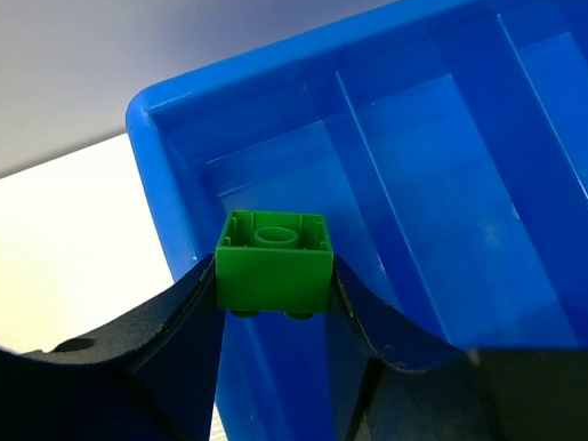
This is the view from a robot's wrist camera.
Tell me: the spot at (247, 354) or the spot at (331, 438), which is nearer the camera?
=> the spot at (247, 354)
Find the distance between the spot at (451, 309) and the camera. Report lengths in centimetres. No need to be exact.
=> around 24 cm
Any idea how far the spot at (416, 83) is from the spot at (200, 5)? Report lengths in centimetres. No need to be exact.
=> around 13 cm
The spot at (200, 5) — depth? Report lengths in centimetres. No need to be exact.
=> around 19 cm
